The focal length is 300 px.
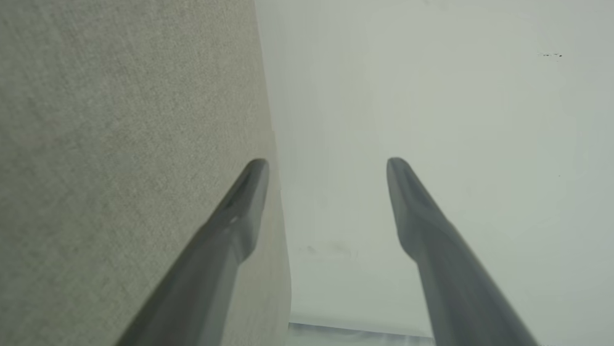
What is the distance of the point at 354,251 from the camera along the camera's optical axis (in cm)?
94.1

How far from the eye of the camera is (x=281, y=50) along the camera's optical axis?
0.589 metres

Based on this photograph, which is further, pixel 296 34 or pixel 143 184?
pixel 296 34

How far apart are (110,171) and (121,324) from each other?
84 millimetres

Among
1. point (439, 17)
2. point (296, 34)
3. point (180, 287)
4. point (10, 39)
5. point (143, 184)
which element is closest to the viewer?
point (180, 287)

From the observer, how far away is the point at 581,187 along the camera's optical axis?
66.5 cm

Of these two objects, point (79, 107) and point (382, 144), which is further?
point (382, 144)

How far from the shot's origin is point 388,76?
0.583 m

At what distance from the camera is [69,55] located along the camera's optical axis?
0.405 feet

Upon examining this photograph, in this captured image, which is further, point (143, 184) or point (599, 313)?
point (599, 313)

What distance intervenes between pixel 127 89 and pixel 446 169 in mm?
694

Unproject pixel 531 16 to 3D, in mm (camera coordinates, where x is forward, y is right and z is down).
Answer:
(468, 399, -277)

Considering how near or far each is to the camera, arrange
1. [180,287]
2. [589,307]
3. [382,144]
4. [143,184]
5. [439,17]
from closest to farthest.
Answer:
1. [180,287]
2. [143,184]
3. [439,17]
4. [382,144]
5. [589,307]

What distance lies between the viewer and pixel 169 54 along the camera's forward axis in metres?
0.178

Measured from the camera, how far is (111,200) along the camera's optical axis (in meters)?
0.154

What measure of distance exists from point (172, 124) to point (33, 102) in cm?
7.7

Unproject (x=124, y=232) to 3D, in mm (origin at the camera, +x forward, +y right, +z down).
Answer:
(165, -93, 30)

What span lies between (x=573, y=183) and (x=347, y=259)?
2.136ft

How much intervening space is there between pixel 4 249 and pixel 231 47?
19.8 cm

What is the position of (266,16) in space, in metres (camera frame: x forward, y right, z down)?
(0.552, -0.077, -0.294)

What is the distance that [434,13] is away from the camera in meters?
0.495

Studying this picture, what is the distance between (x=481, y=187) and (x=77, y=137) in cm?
79.1

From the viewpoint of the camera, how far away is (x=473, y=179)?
2.318 feet
